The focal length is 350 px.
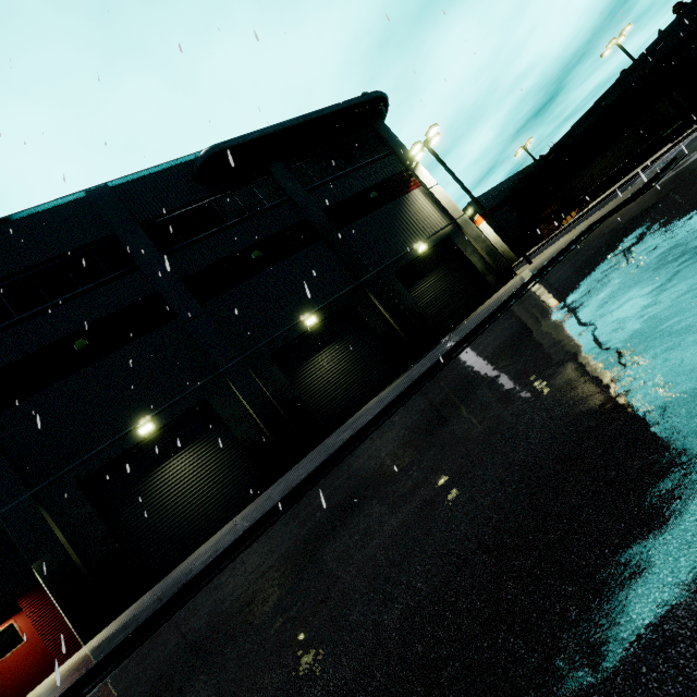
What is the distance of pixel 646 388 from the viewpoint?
259cm

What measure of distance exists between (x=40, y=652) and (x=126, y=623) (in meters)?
4.91

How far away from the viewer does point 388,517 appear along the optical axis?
151 inches

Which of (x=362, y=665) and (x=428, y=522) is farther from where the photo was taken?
(x=428, y=522)

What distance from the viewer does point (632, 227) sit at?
30.0 ft

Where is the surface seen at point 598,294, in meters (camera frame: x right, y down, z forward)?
(4.12, -0.89, 5.75)

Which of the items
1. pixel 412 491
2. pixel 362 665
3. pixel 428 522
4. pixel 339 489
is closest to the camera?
pixel 362 665

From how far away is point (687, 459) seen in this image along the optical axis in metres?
1.81

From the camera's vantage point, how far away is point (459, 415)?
5309 mm

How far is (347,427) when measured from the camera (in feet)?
41.1

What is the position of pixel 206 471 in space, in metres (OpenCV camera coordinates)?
(-5.51, 4.75, 13.50)

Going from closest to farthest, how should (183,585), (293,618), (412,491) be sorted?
(293,618) < (412,491) < (183,585)

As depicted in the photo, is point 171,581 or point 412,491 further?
point 171,581

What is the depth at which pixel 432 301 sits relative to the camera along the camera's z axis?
19.2 metres

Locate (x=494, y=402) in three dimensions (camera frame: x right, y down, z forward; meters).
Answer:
(1.97, 0.72, 4.68)

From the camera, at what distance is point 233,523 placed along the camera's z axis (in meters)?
11.4

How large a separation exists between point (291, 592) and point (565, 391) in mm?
3655

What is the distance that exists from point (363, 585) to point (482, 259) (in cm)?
2088

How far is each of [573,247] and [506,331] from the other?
28.0ft

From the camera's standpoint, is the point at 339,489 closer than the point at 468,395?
No

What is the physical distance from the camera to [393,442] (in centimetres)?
676

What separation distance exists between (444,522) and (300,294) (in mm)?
14691

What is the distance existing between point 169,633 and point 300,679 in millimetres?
5266
